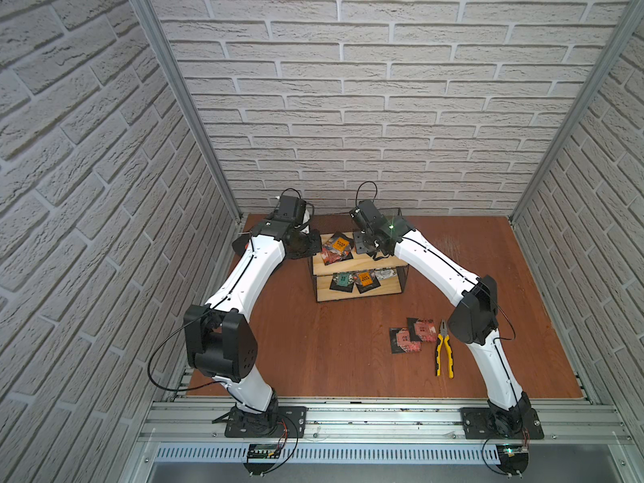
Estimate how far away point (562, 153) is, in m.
0.990
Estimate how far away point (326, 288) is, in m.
0.994
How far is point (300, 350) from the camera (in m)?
0.879
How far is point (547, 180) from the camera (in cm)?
106.8
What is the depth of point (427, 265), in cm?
59.8
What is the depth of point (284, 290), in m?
1.010
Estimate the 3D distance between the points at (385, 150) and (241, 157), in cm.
52.1
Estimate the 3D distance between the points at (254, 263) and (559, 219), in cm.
99.9
